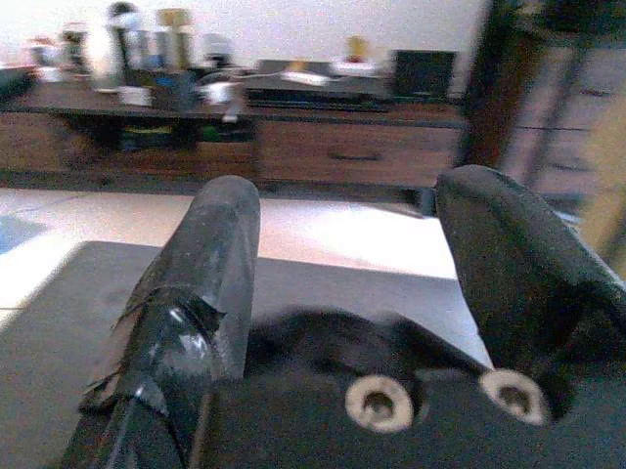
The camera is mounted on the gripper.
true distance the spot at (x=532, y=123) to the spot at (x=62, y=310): 110.1 cm
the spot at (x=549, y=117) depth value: 100.1 cm
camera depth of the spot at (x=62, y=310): 47.8 cm
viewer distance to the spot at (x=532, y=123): 101.2 cm
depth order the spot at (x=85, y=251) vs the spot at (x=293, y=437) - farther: the spot at (x=85, y=251)
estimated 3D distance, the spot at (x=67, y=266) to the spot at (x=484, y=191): 60.6 cm
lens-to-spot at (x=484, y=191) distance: 7.8 cm
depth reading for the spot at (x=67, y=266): 55.1 cm
